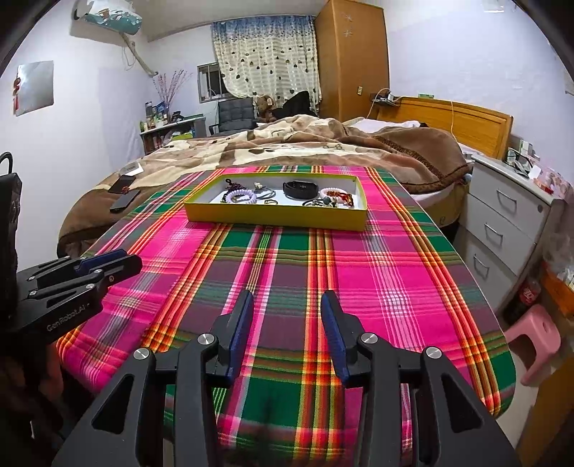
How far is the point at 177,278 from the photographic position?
0.232 meters

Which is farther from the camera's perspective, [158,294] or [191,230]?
[191,230]

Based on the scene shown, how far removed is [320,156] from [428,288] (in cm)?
77.0

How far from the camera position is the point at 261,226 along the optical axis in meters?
0.316

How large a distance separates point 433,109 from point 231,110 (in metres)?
2.183

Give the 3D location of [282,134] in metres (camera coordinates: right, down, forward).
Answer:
(-0.018, -0.716, 1.363)

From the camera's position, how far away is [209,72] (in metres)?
2.103

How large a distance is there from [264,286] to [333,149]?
999mm

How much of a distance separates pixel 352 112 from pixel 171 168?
1.790 meters

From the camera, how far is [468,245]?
27.58 inches

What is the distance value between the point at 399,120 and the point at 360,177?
160.2 centimetres

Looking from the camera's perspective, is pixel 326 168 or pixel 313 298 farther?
pixel 326 168

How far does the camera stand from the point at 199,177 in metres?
0.556

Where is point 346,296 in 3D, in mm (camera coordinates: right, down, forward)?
(58, 53, 201)

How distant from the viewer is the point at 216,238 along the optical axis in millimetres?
297

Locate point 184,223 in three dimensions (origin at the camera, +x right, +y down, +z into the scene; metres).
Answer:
(-0.168, -0.029, 0.339)

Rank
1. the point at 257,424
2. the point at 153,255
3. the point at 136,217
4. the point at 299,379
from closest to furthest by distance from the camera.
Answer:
the point at 257,424
the point at 299,379
the point at 153,255
the point at 136,217

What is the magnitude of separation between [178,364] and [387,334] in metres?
0.162

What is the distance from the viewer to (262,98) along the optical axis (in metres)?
2.245

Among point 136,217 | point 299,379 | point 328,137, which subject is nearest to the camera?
point 299,379

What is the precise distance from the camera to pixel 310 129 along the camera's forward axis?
1302 mm

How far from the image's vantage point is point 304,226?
1.008 ft
